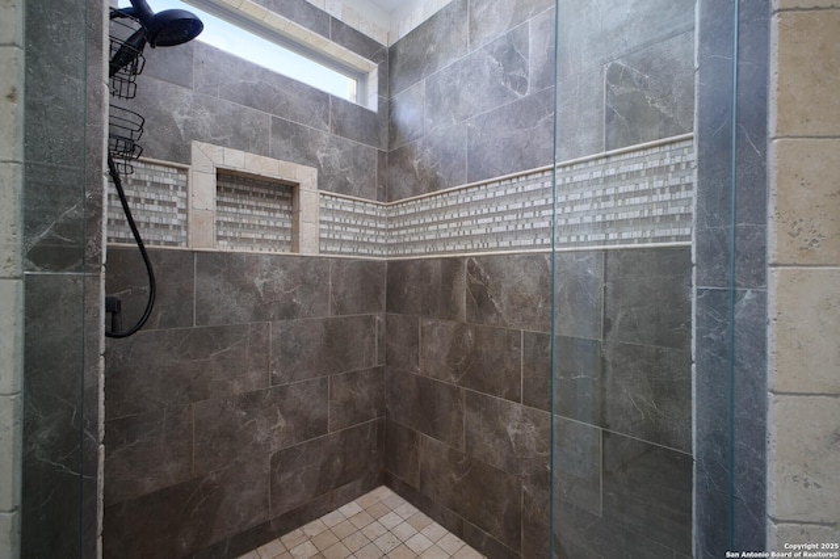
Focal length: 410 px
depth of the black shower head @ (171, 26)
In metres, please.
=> About 1.24 metres.
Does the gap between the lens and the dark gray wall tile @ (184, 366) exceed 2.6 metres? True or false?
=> False.
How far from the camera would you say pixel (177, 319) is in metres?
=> About 1.57 metres.
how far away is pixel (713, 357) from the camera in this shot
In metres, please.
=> About 0.91 metres.
